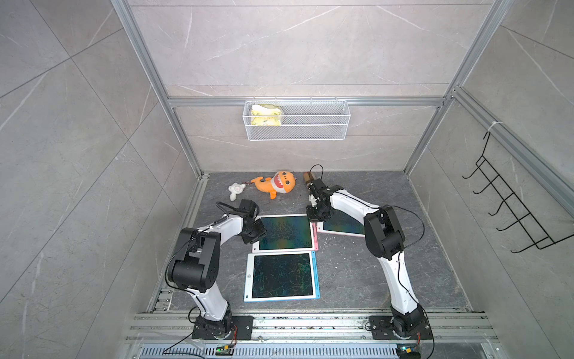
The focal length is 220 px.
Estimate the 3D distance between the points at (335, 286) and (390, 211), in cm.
40.1
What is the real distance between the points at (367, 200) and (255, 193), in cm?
57.7
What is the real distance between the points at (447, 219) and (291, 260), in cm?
72.1
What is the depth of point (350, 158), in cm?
120.0
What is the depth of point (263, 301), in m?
0.806
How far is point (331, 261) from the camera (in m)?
0.904
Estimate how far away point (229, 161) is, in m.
1.214
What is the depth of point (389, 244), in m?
0.602
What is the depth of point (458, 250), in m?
0.907
